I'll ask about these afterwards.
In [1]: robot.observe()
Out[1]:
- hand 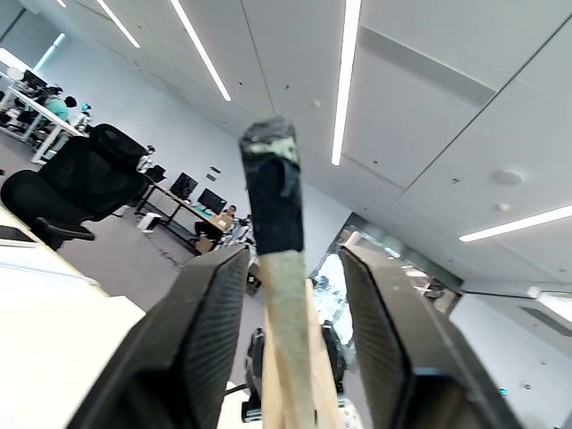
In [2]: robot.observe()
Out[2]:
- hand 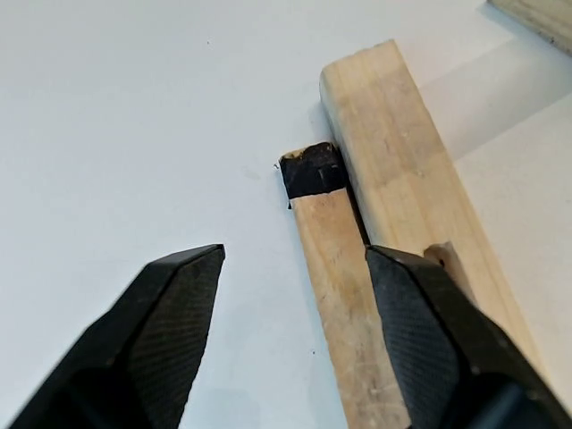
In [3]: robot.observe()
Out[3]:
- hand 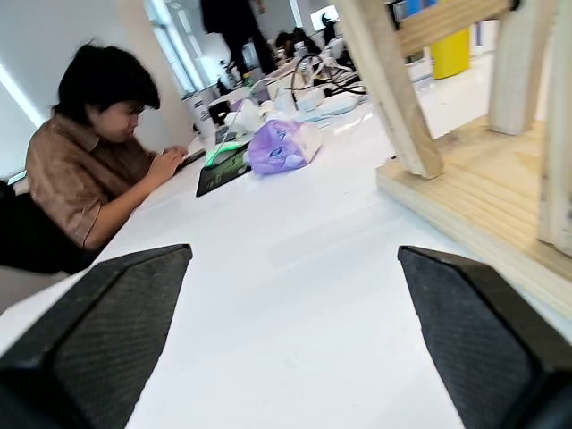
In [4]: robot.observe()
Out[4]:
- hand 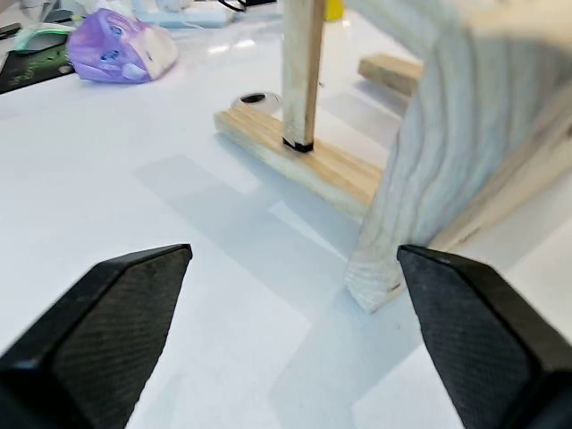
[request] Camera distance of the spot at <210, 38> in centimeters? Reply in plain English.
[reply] Estimated at 49.9 cm.
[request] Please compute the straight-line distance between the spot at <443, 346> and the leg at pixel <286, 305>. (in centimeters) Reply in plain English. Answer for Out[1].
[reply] My estimate is 3.4 cm.
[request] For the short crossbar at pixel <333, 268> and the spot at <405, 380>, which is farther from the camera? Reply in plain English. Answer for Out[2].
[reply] The short crossbar at pixel <333, 268>.
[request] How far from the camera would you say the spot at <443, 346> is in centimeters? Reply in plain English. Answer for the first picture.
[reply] 5.2 cm.
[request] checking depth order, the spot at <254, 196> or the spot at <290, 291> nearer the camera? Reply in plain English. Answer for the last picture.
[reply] The spot at <290, 291> is closest.
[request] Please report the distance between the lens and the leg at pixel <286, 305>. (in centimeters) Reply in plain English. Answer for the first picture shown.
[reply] Roughly 6.7 cm.
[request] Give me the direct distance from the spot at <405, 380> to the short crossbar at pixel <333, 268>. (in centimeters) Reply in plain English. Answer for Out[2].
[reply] The distance is about 4.7 cm.
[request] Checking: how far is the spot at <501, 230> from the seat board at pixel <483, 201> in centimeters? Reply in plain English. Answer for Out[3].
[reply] Around 3.4 cm.
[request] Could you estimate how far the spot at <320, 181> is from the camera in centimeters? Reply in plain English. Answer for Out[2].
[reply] Around 11.9 cm.
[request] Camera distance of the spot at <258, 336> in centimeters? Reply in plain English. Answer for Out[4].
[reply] Around 14.6 cm.
